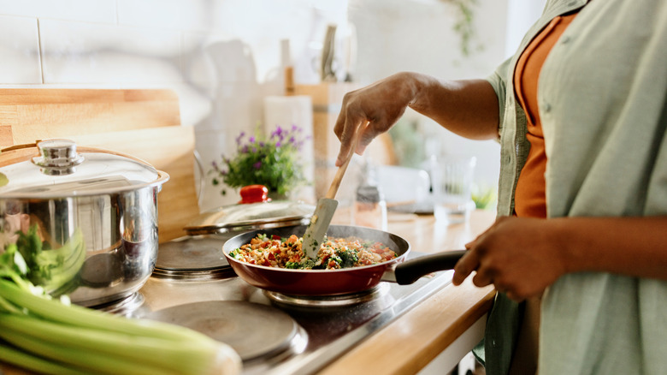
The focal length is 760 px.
Let me know the depth of the red frying pan. Use cm. Return JSON.
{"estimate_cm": 104.7}
What is the distance between the camera and the orange top? Use cm. Return JSON.
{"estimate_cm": 108.7}
What distance is the wooden utensil from the camera at? Use cm. Return JSON.
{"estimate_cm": 116.0}
How far into the scene is the glass bottle seen at (369, 201), counting from the camera? Use cm. Return JSON.
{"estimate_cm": 158.2}
Is pixel (323, 303) located more distant from the camera compared to the pot lid seen at (251, 214)? Return JSON.
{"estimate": false}
Between the wooden utensil seen at (326, 206) and the pot lid seen at (251, 214), what's the distance? Use cm. Return JSON.
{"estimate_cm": 20.6}
depth from camera for pixel (509, 249)
Use cm. Return JSON.
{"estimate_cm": 92.7}
Estimate how far from the lens pixel (366, 188) is. Use cm. Return JSON.
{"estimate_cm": 158.9}
